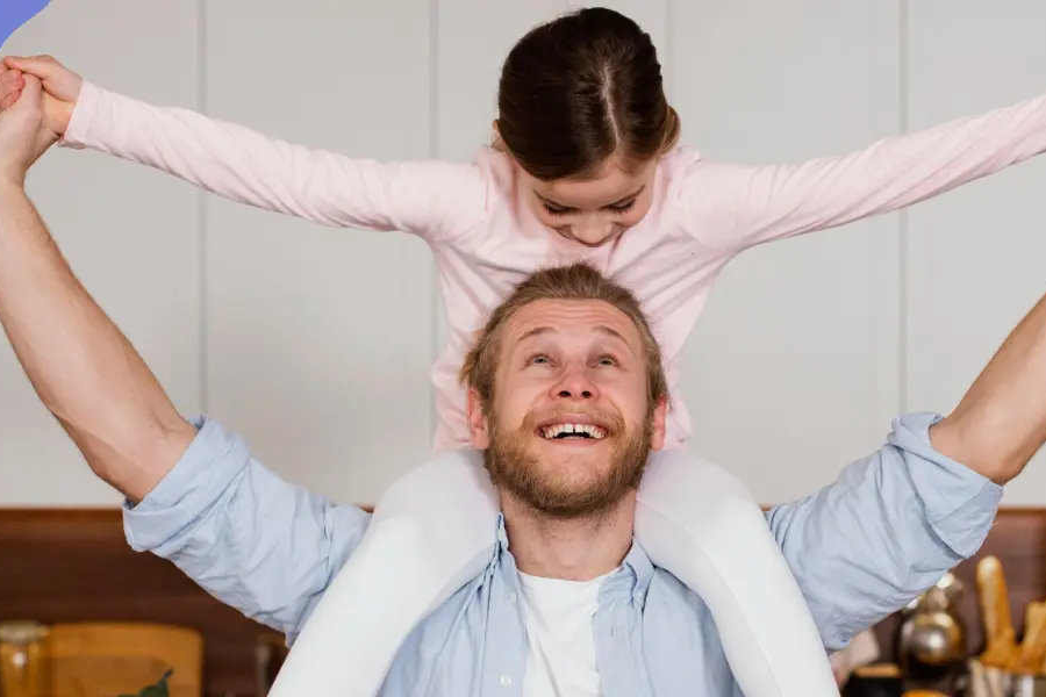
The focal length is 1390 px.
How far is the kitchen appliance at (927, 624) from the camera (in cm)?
278.9
